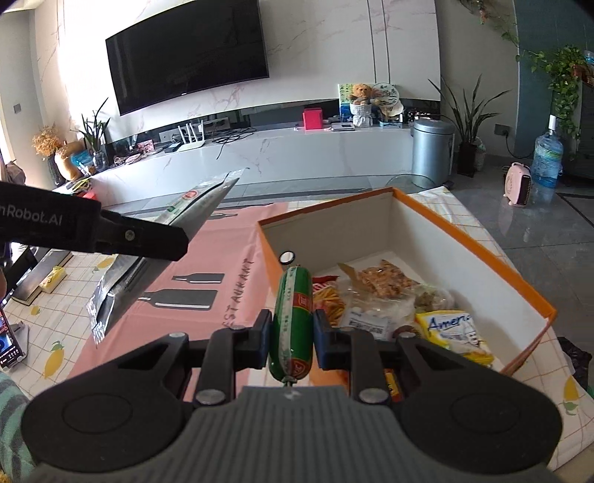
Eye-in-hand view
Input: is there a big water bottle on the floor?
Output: yes, on the right
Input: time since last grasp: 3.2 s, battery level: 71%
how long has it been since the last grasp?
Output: it's been 3.2 s since the last grasp.
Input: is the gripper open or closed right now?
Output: closed around an item
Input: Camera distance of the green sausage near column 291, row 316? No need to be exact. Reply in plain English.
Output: 12 cm or so.
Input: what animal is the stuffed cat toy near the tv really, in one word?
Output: bear
